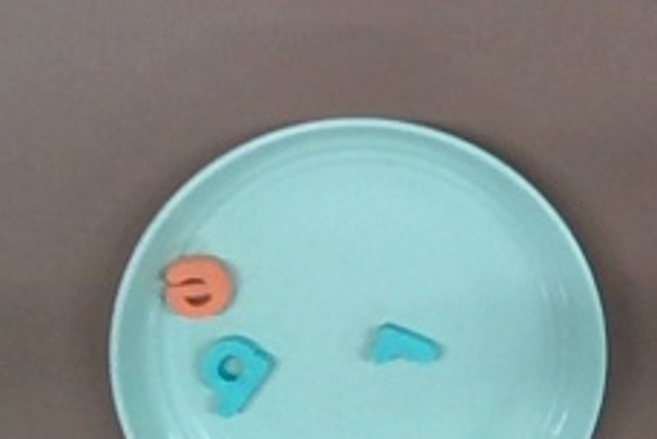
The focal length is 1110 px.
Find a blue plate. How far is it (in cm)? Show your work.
Pixel: (365, 423)
Edges: (113, 355), (603, 355)
Span in the image = 603 - 113 = 490 px
True span ~ 19.7 cm
Distance = focal length * true span / span in the image = 1110 * 19.7 / 490 = 44.6 cm
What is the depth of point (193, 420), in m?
0.465
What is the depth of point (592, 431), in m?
0.454
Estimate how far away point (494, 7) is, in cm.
45.4
